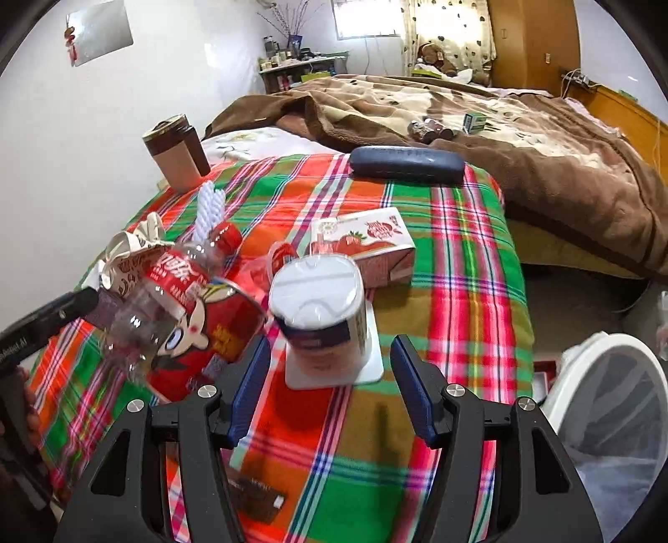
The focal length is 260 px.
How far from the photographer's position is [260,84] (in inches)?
69.80

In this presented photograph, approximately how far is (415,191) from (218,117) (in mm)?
861

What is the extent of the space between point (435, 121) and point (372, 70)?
202.8 centimetres

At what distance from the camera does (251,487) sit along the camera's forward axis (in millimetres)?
104

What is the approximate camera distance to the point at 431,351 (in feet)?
0.488

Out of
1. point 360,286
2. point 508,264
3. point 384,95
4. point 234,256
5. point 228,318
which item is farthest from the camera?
point 384,95

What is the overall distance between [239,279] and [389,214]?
13.8cm

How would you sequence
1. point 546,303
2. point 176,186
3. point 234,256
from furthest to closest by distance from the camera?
point 546,303 > point 176,186 > point 234,256

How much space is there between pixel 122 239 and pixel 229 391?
0.511ft

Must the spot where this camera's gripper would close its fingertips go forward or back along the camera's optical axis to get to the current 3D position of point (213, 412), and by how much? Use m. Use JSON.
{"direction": "back", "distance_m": 0.059}

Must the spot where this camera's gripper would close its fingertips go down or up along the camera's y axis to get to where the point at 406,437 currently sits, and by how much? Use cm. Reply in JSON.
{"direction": "down", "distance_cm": 5.3}

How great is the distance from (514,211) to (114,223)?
1.534m

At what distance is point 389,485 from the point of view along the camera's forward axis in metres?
0.102

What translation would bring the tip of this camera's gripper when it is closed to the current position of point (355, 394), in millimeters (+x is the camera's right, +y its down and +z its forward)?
(16, 32, 12)

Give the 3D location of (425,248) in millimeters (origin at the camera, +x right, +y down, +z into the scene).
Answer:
(84, -24, 207)

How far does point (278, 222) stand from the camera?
0.869 feet

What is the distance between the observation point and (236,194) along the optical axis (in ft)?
1.091

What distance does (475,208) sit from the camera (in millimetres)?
233

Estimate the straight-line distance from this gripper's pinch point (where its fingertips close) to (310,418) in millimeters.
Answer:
48

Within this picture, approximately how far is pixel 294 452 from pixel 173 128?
44.3 centimetres

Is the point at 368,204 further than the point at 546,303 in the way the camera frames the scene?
No

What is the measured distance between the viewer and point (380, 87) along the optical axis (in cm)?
105.3

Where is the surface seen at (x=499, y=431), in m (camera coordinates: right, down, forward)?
(0.059, 0.052, 0.061)

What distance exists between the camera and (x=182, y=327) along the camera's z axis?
133 millimetres

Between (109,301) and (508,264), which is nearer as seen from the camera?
(109,301)

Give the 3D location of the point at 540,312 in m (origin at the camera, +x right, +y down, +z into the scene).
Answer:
(0.692, 0.114, 0.615)
